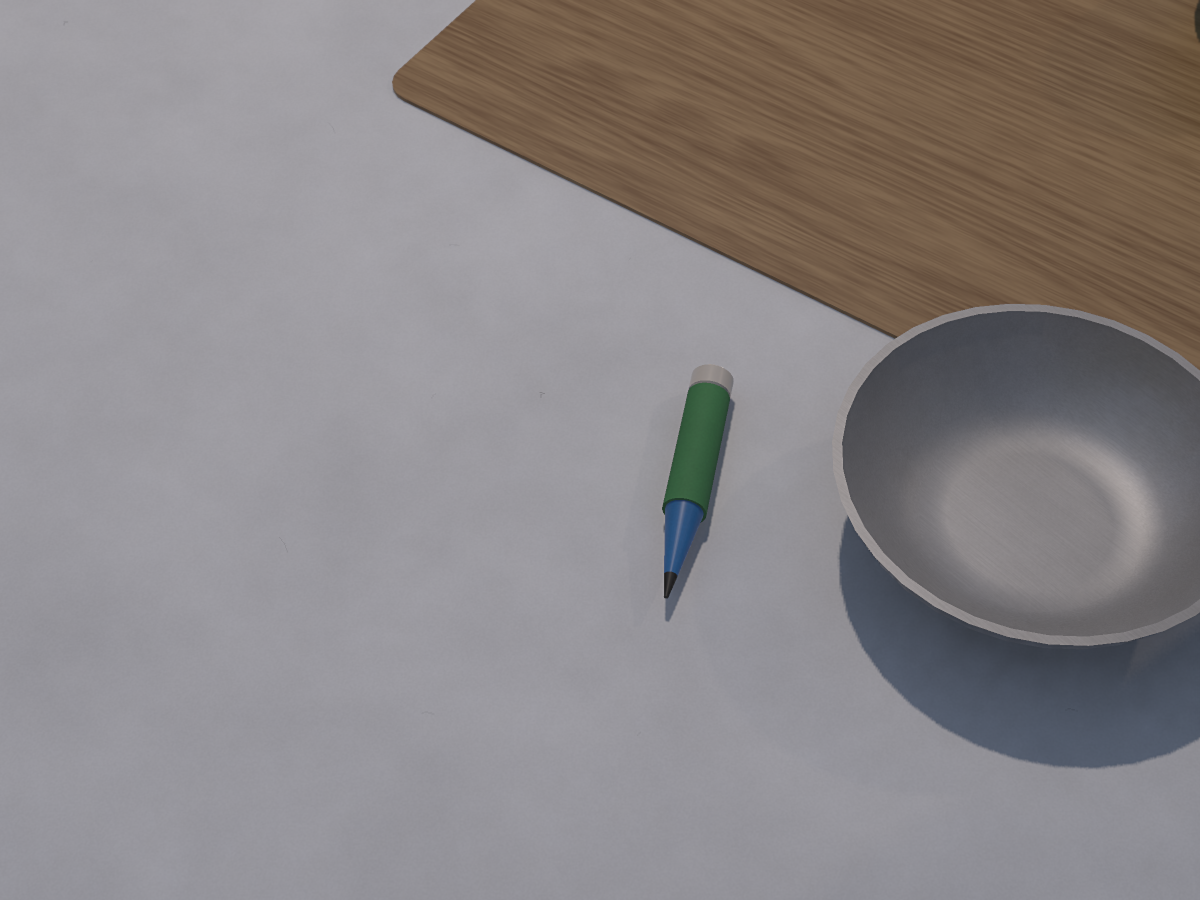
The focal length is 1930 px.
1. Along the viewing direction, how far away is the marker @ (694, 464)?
60.0 centimeters
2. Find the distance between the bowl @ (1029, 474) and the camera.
60.8 centimeters
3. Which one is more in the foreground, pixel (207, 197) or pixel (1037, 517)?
pixel (1037, 517)
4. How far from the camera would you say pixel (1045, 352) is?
61.7 centimeters
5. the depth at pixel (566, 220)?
68.4 centimeters
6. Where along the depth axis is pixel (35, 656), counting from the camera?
57.4 centimeters
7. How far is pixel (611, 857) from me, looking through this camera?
53.5 centimeters
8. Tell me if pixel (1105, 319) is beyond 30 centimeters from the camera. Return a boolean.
true
